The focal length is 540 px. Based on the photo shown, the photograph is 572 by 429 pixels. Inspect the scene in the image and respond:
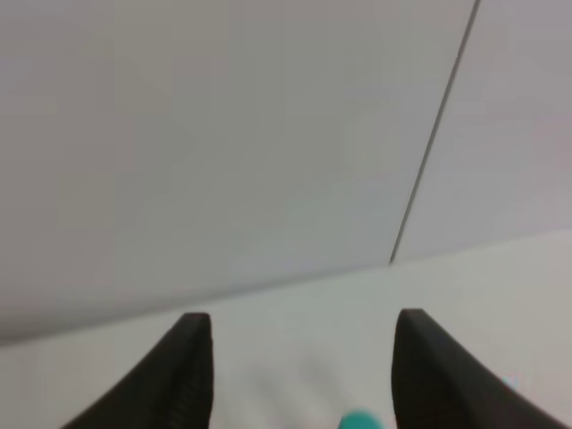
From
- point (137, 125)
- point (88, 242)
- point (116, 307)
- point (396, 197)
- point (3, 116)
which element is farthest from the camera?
point (396, 197)

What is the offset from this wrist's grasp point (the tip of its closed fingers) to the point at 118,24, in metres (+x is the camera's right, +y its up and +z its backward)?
(-0.092, 0.130, -0.157)

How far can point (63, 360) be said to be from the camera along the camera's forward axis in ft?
1.251

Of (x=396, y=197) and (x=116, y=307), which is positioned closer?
(x=116, y=307)

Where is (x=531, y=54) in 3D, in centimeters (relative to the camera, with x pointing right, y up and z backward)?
(18.9, 12.8, -43.0)

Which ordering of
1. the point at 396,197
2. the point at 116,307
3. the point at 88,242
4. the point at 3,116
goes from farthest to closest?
the point at 396,197
the point at 116,307
the point at 88,242
the point at 3,116

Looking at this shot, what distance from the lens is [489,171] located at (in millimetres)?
502

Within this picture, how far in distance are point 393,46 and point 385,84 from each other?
2.9 centimetres

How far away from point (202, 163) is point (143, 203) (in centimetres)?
4.8

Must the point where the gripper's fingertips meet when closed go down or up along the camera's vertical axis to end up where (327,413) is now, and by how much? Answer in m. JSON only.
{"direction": "down", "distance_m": 0.107}

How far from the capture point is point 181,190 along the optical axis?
369mm

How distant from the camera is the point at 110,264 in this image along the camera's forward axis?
15.16 inches

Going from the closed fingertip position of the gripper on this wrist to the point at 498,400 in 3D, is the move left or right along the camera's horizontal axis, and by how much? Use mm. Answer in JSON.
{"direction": "right", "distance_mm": 28}

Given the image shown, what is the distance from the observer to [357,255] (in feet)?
1.636

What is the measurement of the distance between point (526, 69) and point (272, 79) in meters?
0.226

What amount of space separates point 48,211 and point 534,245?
1.599 ft

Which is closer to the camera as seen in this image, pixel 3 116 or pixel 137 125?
pixel 3 116

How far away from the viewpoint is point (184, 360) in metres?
0.097

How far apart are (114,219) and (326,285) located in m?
0.204

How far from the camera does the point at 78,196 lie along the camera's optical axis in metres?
0.339

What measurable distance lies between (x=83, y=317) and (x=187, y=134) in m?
0.168

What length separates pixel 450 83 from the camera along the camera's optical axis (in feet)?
1.348

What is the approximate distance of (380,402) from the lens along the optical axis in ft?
1.301

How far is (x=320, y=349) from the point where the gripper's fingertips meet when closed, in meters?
0.312

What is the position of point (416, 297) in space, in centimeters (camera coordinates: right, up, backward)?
(11.4, -7.2, -49.3)

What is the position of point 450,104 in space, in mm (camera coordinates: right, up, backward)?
(124, 89, -425)

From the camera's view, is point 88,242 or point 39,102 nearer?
point 39,102
